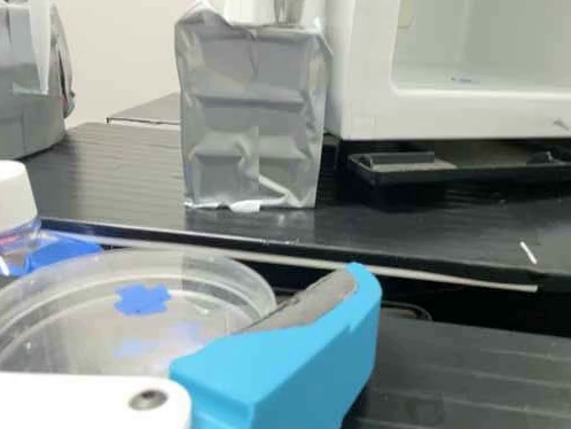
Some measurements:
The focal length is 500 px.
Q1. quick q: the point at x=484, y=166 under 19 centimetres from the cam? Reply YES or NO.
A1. NO

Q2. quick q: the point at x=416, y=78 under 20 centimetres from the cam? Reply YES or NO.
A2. NO

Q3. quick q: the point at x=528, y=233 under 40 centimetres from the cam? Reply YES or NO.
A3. YES

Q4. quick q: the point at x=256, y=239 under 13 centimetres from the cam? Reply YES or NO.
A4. NO

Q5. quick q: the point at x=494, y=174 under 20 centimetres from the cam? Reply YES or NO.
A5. NO

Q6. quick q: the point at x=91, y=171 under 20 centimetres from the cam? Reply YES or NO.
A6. NO

